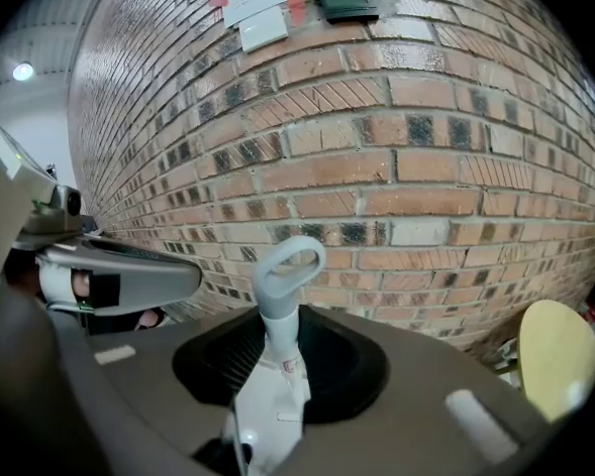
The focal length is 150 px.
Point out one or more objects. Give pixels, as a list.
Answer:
- white plastic broom [276, 390]

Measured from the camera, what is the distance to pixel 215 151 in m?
0.280

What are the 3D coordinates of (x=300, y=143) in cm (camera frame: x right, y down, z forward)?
(0.7, -16.3, 23.7)

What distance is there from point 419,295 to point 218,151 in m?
0.572

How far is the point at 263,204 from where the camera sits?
1.025ft

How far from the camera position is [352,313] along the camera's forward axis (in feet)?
1.279

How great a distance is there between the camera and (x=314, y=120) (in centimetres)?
21.3

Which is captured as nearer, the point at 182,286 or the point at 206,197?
the point at 182,286

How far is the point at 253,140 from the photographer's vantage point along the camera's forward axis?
9.93 inches

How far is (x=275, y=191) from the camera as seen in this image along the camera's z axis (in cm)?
29.2

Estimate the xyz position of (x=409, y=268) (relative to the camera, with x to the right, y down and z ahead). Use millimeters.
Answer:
(239, 67, 286)

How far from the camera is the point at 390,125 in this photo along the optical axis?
186 millimetres

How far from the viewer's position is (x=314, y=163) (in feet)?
0.813

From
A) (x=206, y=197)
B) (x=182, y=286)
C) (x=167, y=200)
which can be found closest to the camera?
(x=182, y=286)

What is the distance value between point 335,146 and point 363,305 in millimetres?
369

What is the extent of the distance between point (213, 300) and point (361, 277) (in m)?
0.603

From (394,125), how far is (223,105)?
1.042ft

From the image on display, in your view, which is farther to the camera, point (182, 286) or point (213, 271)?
point (213, 271)
